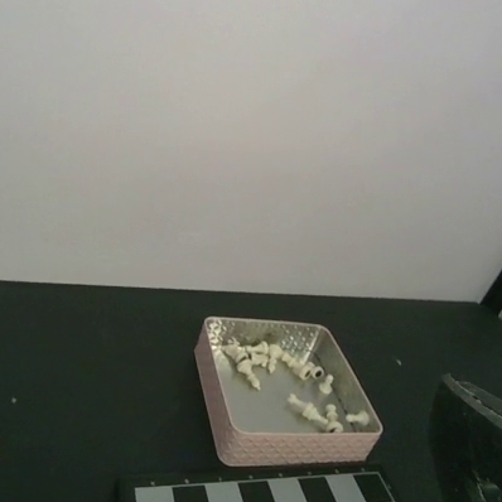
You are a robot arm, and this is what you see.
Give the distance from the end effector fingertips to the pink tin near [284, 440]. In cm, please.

About 42.7 cm

